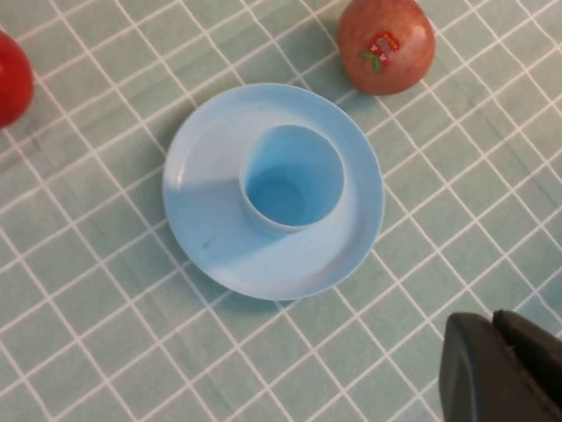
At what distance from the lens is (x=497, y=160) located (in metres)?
0.515

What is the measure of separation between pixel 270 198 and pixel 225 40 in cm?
16.8

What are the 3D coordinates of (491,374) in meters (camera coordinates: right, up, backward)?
(0.034, -0.026, -0.088)

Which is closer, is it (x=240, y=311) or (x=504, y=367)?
(x=504, y=367)

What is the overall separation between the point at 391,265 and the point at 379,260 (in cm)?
1.1

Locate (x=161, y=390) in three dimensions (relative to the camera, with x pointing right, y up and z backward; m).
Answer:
(-0.099, -0.141, -0.434)

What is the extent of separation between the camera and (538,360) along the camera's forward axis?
0.307ft

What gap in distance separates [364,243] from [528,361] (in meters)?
0.379

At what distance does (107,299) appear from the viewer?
1.488ft

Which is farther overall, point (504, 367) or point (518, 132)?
point (518, 132)

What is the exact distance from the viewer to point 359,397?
0.449 m

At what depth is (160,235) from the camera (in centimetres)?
46.9

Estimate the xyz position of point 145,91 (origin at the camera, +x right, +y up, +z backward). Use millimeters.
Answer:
(-128, 115, -499)

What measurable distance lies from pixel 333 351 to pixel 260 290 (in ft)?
0.265

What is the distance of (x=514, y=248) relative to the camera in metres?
0.495

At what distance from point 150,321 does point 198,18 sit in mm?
291

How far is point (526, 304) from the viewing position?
0.484 metres

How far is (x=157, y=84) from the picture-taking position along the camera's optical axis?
50.1cm

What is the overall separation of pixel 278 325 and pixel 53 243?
205 mm

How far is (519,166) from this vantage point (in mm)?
516
